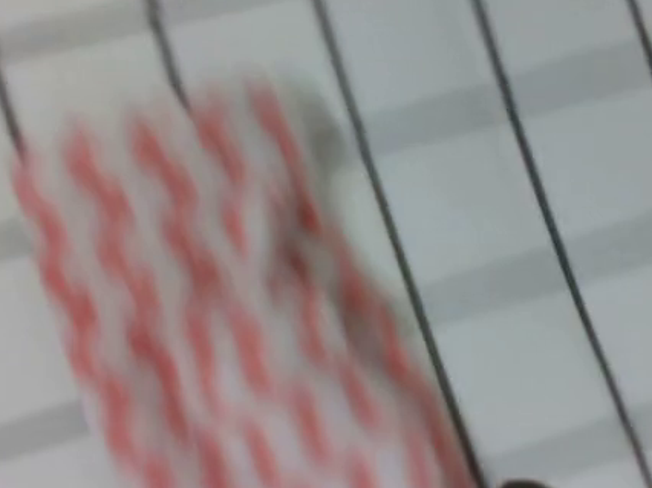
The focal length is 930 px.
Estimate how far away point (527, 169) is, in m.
0.234
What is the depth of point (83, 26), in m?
0.214
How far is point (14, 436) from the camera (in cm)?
21.1
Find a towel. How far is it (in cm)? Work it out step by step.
Position in the image: (264, 403)
Opposite edges: (118, 467), (396, 325)
Size in pixels = √((396 - 118)² + (467 - 325)²) = 312 px
Actual size ≈ 7.4 cm
Distance from the camera = focal length × actual size / size in pixels = 930 × 7.4 / 312 = 22.1 cm
